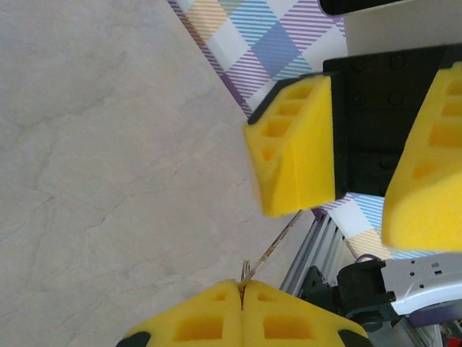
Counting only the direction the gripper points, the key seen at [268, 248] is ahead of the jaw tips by 33.1 centimetres.
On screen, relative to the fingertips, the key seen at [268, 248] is higher.
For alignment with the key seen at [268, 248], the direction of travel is right.
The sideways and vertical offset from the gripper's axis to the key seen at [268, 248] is 4.7 centimetres to the right and 23.9 centimetres down.
